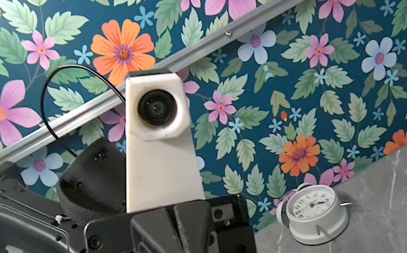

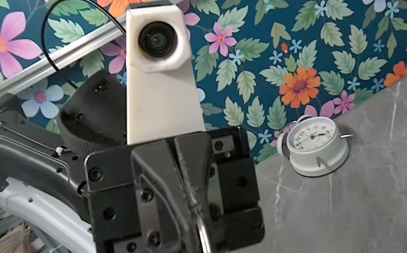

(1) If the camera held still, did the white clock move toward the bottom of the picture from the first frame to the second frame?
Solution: No
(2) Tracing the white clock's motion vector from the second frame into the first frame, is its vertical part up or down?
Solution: Down
